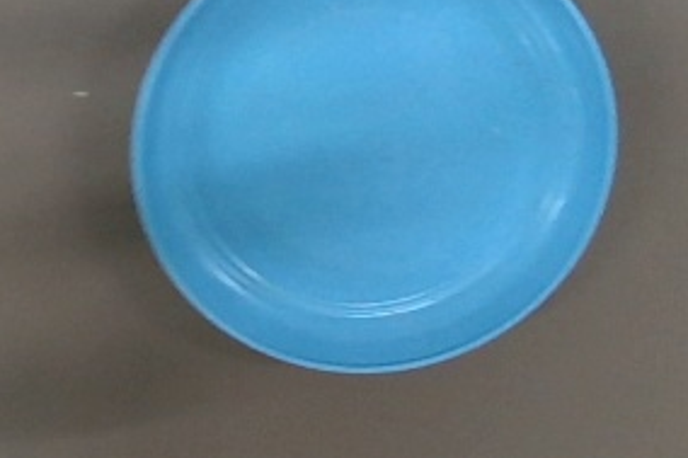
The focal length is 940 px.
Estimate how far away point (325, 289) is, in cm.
42.2
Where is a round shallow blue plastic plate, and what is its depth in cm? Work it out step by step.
Location: (376, 127)
Edge pixels: (132, 144), (614, 144)
Size in the image = 614 - 132 = 482 px
Real size: about 19.7 cm
Depth = focal length * real size / size in the image = 940 * 19.7 / 482 = 38.4 cm
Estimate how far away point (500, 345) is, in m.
0.44
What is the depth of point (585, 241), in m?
0.40
